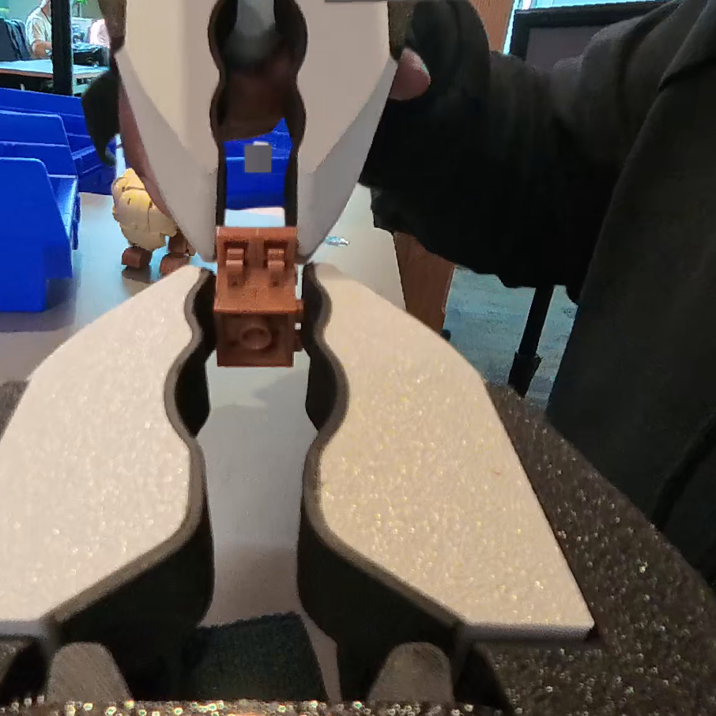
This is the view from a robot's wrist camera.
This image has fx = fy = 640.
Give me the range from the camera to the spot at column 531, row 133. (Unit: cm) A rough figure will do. The spot at column 531, row 133 sits 35 centimetres from the camera.
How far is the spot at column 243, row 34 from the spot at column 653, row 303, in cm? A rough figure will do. The distance separating the spot at column 243, row 34 and the spot at column 653, row 303 is roughly 19 centimetres.
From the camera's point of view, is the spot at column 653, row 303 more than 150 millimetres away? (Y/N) Y
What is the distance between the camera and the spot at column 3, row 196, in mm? The distance from the camera to the spot at column 3, row 196 is 341 millimetres.
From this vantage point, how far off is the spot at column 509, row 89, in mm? The distance between the lens and the spot at column 509, row 89 is 339 millimetres.
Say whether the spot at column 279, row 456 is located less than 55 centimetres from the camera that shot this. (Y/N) Y
